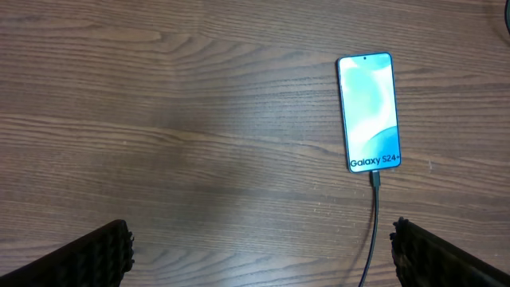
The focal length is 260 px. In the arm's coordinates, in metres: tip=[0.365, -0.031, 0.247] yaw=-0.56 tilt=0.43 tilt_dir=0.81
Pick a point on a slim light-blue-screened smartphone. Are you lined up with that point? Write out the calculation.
Slim light-blue-screened smartphone: at (365, 70)
Spot straight below the gripper: (237, 161)
Gap right in the picture ≈ 0.169 m
Gap up in the picture ≈ 0.124 m
Picture right, in the arm's axes = (cos(yaw), sin(yaw)) = (cos(-0.56), sin(-0.56)) = (0.847, -0.531)
Picture up, in the arm's axes = (-sin(yaw), cos(yaw)) = (0.531, 0.847)
Move = gap right · picture right + gap up · picture up = 0.169 · (0.847, -0.531) + 0.124 · (0.531, 0.847) = (0.209, 0.015) m
Target = tip + move = (0.365, -0.031) + (0.209, 0.015) = (0.574, -0.016) m
Distance to move = √(0.209² + 0.015²) = 0.210 m
Lined up (within 0.02 m)? 0.210 ≥ 0.02, so no
